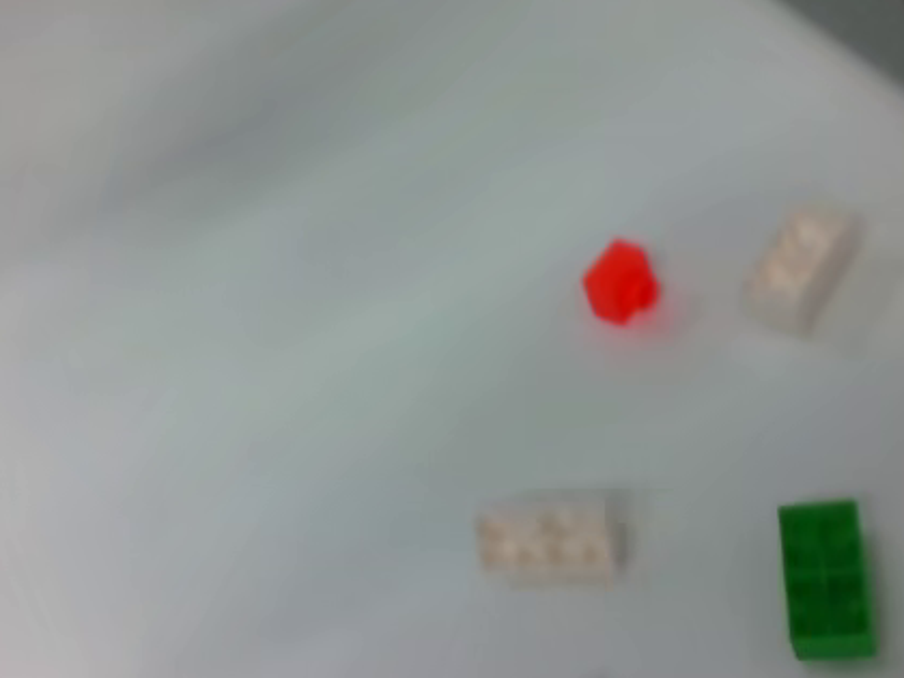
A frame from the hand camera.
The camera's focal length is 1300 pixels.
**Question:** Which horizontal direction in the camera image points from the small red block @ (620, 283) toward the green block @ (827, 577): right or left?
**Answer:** right

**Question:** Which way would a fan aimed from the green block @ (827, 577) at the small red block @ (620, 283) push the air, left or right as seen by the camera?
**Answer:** left

